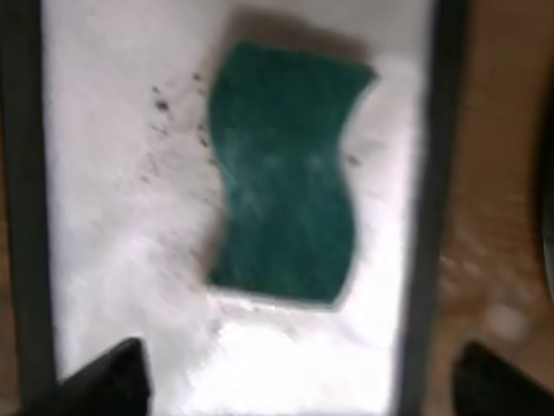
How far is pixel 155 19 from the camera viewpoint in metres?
0.21

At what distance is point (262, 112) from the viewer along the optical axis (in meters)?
0.20

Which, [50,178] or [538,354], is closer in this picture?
[50,178]

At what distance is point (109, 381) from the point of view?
0.257 feet

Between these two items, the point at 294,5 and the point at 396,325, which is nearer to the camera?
the point at 294,5

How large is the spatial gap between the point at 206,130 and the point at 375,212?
90mm

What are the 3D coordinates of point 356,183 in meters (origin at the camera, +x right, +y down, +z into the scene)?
(0.039, -0.012, 0.230)

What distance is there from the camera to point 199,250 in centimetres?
23.2

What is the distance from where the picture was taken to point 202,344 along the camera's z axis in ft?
0.80

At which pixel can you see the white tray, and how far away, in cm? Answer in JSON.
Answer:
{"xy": [124, 227], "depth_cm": 22.6}

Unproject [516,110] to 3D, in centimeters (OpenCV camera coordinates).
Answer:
(12.7, -5.1, 24.4)

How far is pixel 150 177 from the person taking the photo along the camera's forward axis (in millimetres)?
223

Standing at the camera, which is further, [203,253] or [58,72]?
[203,253]

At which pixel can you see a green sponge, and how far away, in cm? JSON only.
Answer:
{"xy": [285, 174], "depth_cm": 21.3}

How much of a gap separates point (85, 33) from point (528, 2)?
212 millimetres

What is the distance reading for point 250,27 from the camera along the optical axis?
0.21 metres

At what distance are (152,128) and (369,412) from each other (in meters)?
0.19

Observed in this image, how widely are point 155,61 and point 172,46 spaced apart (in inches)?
0.40

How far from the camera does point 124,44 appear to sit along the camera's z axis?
209mm
